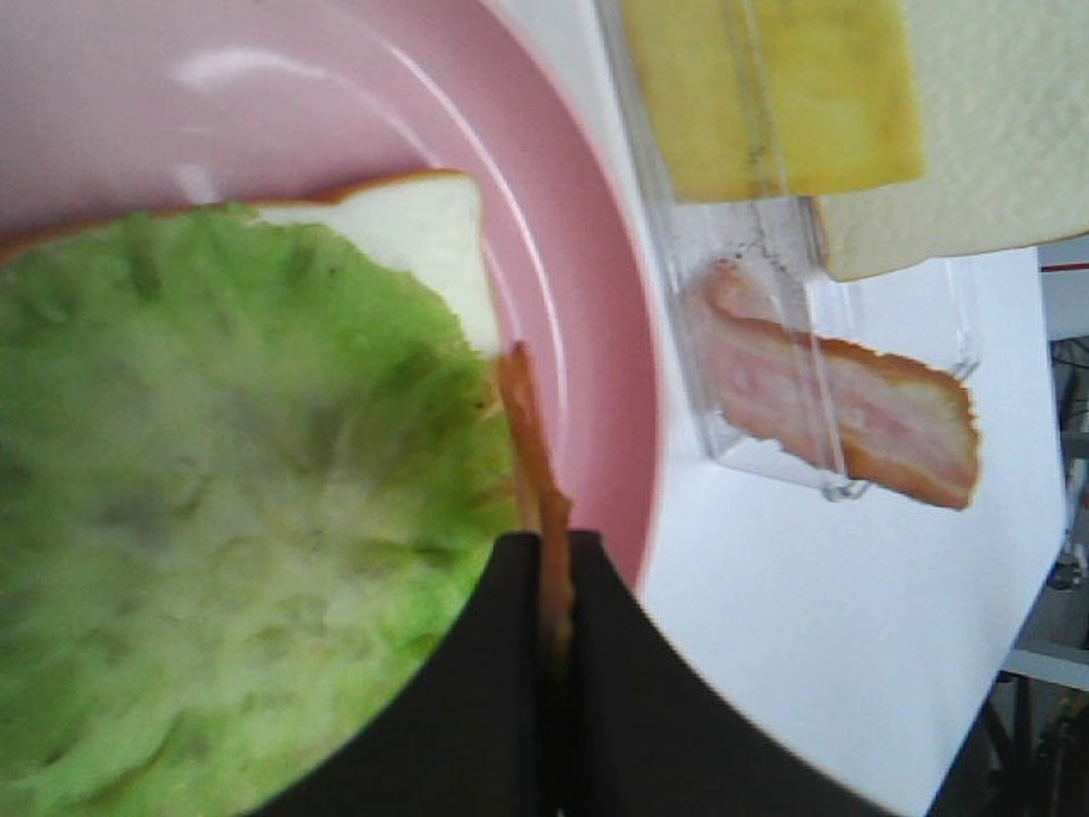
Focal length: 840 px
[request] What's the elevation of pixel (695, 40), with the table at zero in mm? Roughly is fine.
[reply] 33
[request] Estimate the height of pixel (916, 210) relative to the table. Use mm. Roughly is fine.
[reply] 46
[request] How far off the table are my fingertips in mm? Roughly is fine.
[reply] 85
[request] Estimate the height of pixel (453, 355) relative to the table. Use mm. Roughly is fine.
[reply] 34
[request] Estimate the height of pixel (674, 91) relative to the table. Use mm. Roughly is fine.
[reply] 21
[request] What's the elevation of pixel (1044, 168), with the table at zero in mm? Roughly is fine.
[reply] 86
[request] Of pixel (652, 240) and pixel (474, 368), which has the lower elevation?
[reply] pixel (652, 240)
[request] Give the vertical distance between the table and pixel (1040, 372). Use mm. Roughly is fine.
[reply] 0
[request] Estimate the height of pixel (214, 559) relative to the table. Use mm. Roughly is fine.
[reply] 28
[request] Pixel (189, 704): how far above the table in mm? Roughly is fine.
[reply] 28
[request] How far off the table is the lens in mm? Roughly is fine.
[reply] 171
